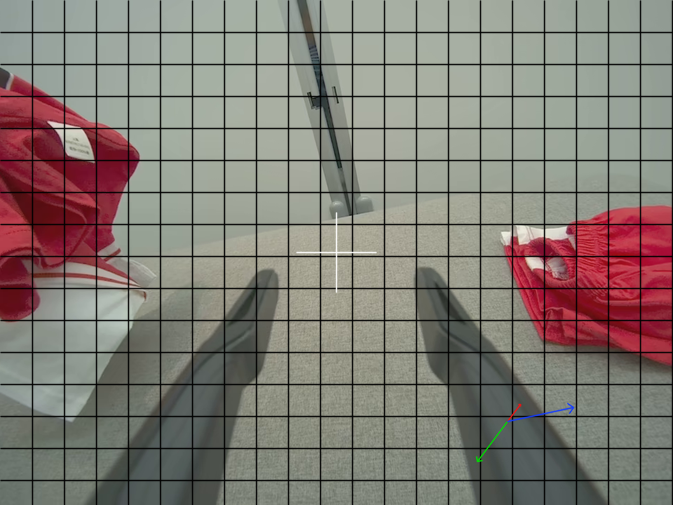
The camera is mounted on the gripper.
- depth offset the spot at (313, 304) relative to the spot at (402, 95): -0.398 metres.
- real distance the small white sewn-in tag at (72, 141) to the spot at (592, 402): 0.424 metres.
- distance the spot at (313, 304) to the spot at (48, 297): 0.218 metres.
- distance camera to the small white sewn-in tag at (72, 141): 0.270 metres.
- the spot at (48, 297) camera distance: 0.255 metres.
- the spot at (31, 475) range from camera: 0.263 metres.
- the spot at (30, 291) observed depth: 0.222 metres.
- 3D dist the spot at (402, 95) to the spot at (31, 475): 0.812 metres.
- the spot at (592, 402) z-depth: 0.220 metres.
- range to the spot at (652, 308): 0.220 metres.
